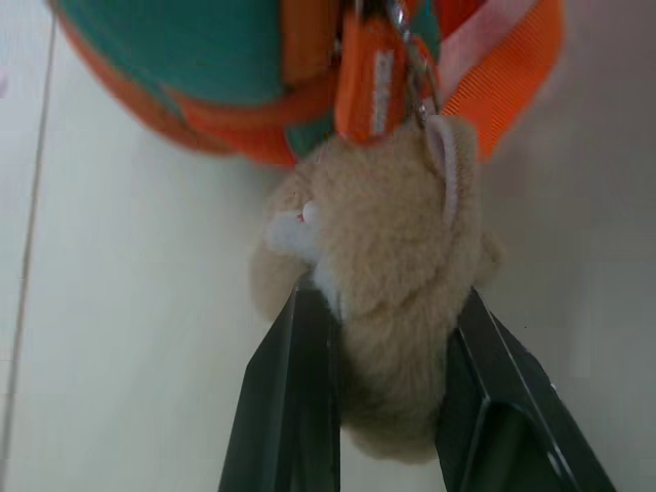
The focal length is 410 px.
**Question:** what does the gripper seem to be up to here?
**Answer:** grasping a small plush toy

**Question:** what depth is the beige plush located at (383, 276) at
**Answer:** 67 mm.

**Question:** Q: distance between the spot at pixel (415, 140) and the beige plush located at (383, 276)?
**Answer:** 25 mm.

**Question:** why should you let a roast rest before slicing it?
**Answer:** resting helps the meat hold on to its juices when you cut it.

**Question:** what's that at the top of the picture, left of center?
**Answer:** a green and orange fabric item, probably a bag

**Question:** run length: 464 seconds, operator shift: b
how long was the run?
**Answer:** 464 seconds

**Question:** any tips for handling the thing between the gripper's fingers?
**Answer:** hold its soft body gently and don't yank, since it's attached by a metal clasp.

